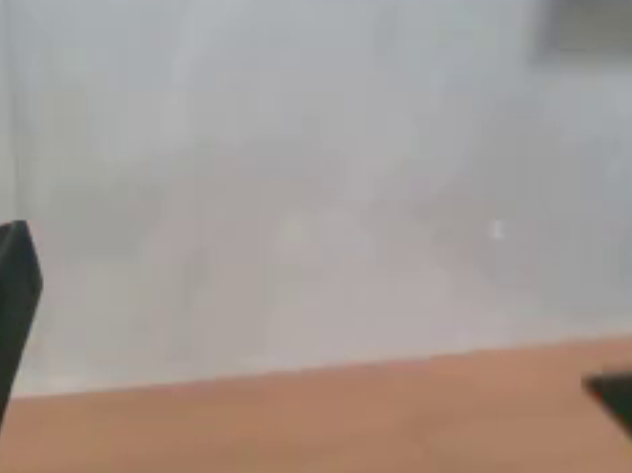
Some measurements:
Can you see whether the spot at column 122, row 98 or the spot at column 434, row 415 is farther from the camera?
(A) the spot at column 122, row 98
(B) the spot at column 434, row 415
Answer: B
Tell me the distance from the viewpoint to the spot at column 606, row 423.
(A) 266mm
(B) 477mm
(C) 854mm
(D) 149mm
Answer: C
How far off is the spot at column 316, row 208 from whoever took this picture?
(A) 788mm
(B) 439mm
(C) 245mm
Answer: A
